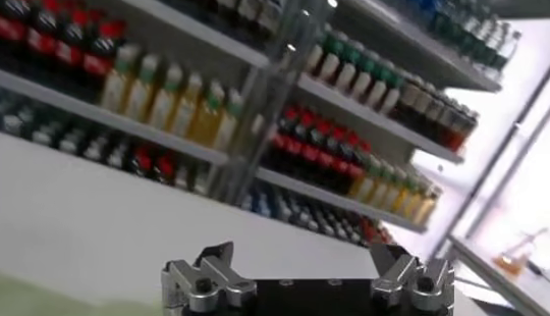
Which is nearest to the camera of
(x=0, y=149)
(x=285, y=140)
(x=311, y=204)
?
(x=0, y=149)

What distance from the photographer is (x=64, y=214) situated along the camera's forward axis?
0.44m

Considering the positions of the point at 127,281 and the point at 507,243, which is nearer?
the point at 127,281

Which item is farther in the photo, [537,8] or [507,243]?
[507,243]

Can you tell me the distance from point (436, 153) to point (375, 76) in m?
0.45

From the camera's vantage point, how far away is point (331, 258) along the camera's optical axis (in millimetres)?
667

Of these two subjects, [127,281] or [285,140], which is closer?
[127,281]

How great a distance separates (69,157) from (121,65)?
56.3 centimetres

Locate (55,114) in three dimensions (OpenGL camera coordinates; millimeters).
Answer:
(-774, 152, -1200)

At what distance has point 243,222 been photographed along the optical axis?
0.64m

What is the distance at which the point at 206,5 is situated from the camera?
1.06m

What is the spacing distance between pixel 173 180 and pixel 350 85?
2.462 feet

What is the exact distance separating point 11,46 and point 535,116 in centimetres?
296.9

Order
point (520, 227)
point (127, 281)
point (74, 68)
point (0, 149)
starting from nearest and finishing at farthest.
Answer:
point (127, 281) < point (0, 149) < point (74, 68) < point (520, 227)

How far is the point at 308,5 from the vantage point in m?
1.02

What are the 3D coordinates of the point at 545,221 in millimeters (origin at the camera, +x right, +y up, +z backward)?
(2383, -560, -2824)

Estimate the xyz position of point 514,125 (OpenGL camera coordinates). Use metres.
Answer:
(1.005, 0.134, -1.357)

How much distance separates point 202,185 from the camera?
1253mm

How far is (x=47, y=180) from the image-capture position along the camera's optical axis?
0.48m

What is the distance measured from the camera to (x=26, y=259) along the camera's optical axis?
35.0cm

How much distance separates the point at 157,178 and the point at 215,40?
0.50 m

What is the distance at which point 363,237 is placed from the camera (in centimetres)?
146.1

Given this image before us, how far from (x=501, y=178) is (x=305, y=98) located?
1868 millimetres
